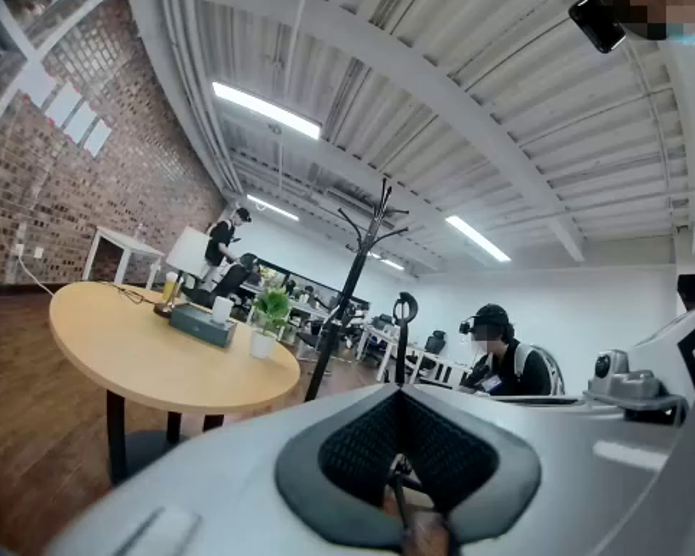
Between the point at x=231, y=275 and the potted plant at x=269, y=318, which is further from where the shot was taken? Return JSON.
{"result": "point at x=231, y=275"}
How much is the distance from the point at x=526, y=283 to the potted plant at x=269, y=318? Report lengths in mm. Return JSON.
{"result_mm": 4058}
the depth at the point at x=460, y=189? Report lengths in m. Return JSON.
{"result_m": 2.617}
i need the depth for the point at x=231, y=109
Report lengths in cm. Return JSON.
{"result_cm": 248.3}
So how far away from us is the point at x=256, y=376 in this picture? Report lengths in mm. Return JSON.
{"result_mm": 751}
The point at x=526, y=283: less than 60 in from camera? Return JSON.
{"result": false}
